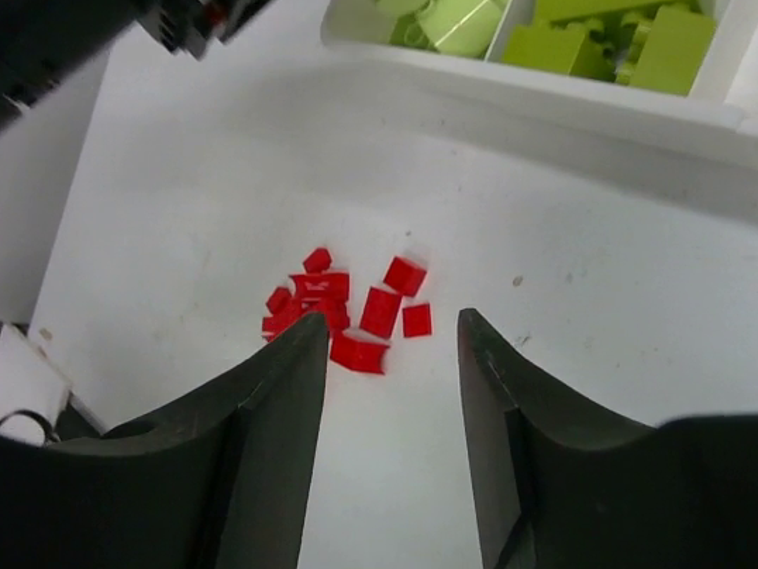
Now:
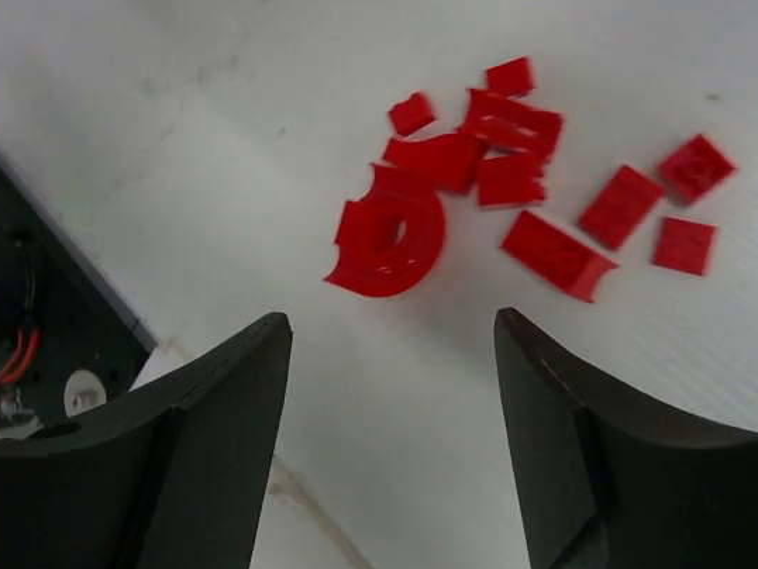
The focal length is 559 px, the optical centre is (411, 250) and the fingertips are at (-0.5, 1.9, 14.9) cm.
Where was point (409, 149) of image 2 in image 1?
[272, 320]
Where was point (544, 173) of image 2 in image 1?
[346, 307]
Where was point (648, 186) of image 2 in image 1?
[388, 295]
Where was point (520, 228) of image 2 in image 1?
[337, 344]
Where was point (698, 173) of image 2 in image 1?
[403, 278]
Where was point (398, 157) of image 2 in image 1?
[270, 326]
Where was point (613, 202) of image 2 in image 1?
[372, 310]
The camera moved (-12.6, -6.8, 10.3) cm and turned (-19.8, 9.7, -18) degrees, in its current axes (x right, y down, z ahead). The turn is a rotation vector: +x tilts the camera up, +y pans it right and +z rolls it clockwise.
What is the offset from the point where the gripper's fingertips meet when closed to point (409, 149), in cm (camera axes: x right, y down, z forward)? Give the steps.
Match in image 1: (272, 320)
Lens distortion: small
Corrected for the turn = (272, 320) rotated by (19.8, -9.7, 18) degrees = (176, 58)
Shift in x = 176 − 409 = -233 px
Pixels from centre = 176 − 411 = -235 px
Depth = (focal length × move right − pixels from centre × move ahead) ÷ shift = (559 × (-12.6) − (-235) × 10.3) ÷ (-233) = (-7043.4 − (-2420.5)) ÷ (-233) = -4622.9 ÷ (-233) = 19.8 cm
Right of the camera = (x − centre x) × depth ÷ focal length = (409 − 411) × 19.8 ÷ 559 = -0.1 cm
Down from the camera = (y − centre y) × depth ÷ focal length = (149 − 250) × 19.8 ÷ 559 = -3.6 cm
Offset = (right, down, depth) − fingertips = (-0.1, -3.6, 19.8) − (-0.5, 1.9, 14.9) = (0.4, -5.5, 4.9) cm
If I closed now, would that point be between the fingertips? no
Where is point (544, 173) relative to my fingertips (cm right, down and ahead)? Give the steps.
Match in image 1: (346, 307)
Lens distortion: small
Corrected for the turn = (346, 307) rotated by (19.8, -9.7, 18) degrees = (260, 71)
Shift in x = 260 − 544 = -284 px
Pixels from centre = 260 − 411 = -151 px
Depth = (focal length × move right − pixels from centre × move ahead) ÷ shift = (559 × (-12.6) − (-151) × 10.3) ÷ (-284) = (-7043.4 − (-1555.3)) ÷ (-284) = -5488.1 ÷ (-284) = 19.3 cm
Right of the camera = (x − centre x) × depth ÷ focal length = (544 − 411) × 19.3 ÷ 559 = 4.6 cm
Down from the camera = (y − centre y) × depth ÷ focal length = (173 − 250) × 19.3 ÷ 559 = -2.7 cm
Offset = (right, down, depth) − fingertips = (4.6, -2.7, 19.3) − (-0.5, 1.9, 14.9) = (5.1, -4.6, 4.4) cm
If I closed now, would that point be between the fingertips? no
